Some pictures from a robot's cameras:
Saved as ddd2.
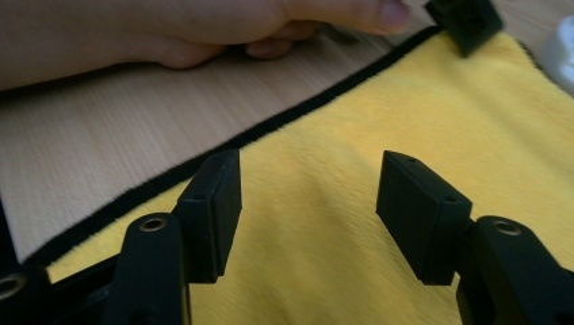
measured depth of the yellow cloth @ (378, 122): 15.9 cm.
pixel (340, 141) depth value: 15.0 cm.
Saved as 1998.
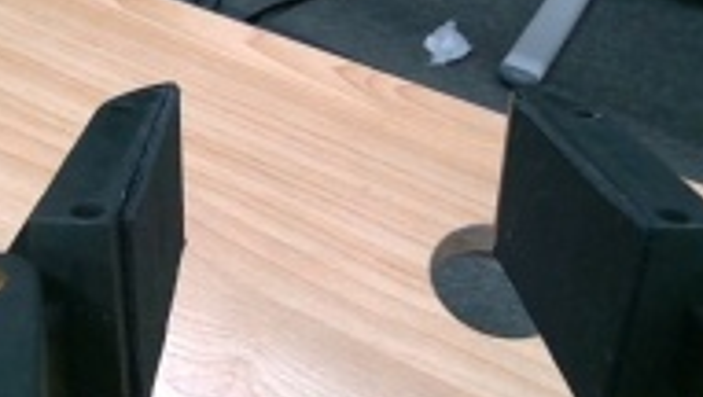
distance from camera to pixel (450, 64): 135.4 cm.
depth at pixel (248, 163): 32.4 cm.
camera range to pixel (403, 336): 28.0 cm.
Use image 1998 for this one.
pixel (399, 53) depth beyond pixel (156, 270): 127.8 cm.
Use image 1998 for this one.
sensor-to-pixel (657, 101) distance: 134.1 cm.
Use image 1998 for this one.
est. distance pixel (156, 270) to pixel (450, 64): 130.4 cm.
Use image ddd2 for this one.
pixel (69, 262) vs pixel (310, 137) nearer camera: Pixel (69, 262).
